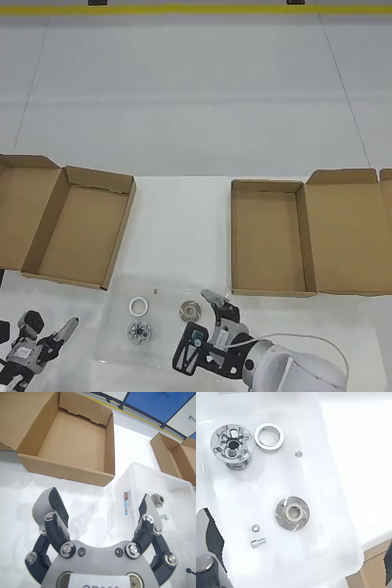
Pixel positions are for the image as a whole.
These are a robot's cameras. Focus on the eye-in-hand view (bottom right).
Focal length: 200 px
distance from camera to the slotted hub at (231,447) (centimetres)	27.7
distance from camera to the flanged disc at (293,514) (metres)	0.321
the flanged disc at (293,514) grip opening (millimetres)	54
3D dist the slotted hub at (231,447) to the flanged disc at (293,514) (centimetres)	13.7
